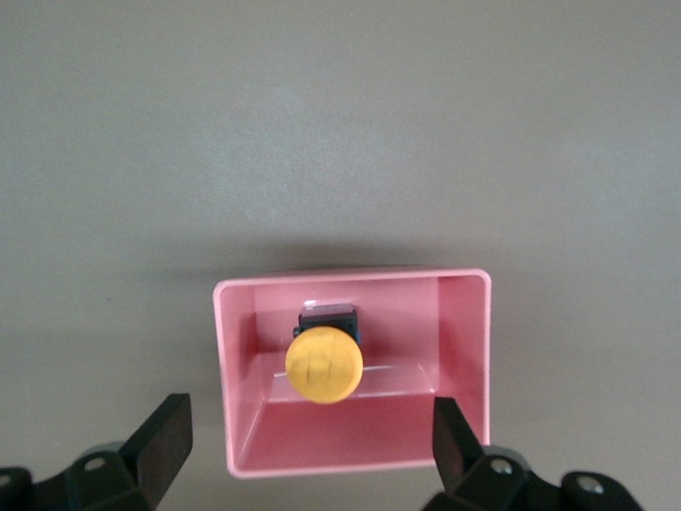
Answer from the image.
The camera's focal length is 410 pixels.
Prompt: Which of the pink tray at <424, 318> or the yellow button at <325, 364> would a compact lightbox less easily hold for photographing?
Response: the pink tray

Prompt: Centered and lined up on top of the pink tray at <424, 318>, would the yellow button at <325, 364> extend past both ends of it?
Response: no

